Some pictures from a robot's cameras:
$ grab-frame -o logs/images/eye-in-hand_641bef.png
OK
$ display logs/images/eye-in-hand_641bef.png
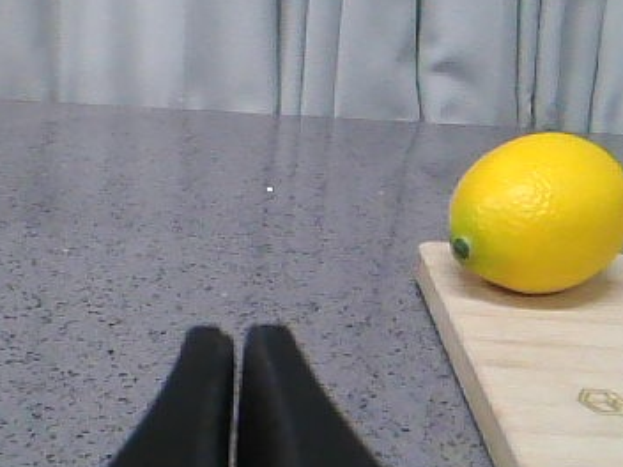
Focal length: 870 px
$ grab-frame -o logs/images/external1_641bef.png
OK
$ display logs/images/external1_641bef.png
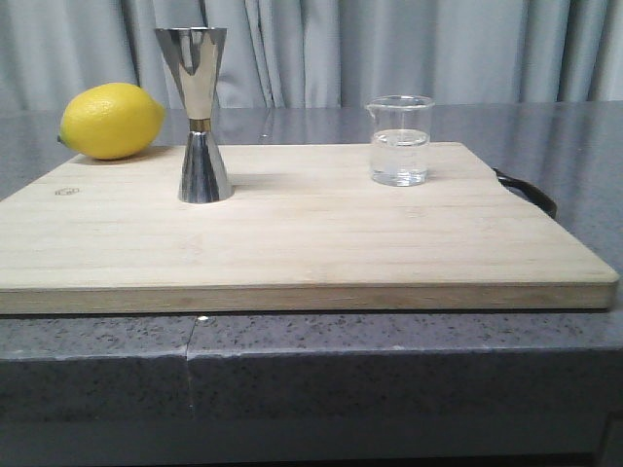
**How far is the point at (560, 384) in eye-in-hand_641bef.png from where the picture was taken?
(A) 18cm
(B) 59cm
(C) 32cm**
C

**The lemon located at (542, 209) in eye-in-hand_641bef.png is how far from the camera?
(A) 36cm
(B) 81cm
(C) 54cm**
A

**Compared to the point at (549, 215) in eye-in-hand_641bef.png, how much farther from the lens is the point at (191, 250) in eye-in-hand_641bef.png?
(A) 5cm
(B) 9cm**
B

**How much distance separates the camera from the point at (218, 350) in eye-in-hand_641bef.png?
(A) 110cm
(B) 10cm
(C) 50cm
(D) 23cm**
B

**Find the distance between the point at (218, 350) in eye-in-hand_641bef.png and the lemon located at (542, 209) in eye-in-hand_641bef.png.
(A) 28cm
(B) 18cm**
A

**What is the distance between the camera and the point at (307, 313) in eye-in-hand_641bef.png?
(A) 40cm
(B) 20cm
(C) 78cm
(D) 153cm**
A

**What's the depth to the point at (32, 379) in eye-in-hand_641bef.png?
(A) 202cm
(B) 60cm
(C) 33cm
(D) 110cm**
C

